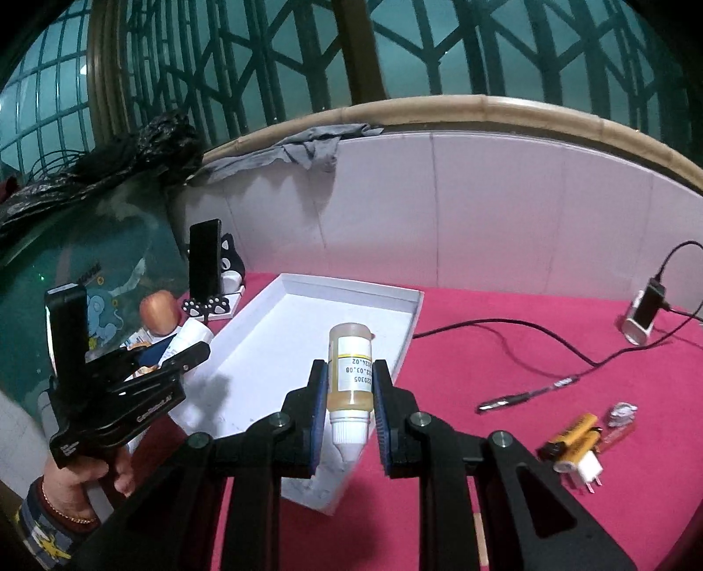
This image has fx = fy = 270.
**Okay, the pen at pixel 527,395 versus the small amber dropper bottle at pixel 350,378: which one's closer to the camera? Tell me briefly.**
The small amber dropper bottle is in front.

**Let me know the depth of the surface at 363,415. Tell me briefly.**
Estimated at 0.104 meters.

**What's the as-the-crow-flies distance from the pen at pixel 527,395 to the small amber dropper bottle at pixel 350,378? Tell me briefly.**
About 0.254 meters apart.

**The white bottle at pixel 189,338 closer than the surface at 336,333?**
No

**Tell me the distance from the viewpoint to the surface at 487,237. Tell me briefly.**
Around 0.366 meters.

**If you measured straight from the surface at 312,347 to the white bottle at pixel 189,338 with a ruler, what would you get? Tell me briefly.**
0.183 meters or so.

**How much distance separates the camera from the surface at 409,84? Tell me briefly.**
Its depth is about 0.441 meters.

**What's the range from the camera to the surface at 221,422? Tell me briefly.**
Estimated at 0.284 meters.

